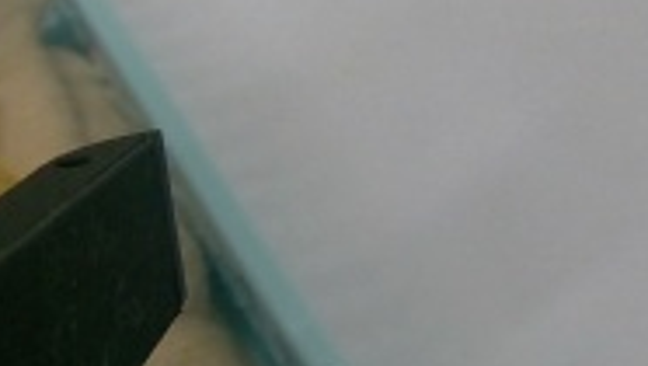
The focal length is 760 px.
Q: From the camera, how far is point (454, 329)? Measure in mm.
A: Depth: 216 mm.
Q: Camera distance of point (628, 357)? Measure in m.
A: Close to 0.206 m.
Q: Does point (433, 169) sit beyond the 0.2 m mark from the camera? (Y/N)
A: Y
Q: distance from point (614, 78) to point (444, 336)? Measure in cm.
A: Best guess: 11.3 cm.
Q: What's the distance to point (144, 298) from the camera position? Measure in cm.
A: Estimated at 9.2 cm.
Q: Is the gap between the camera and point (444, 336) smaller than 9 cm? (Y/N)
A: N
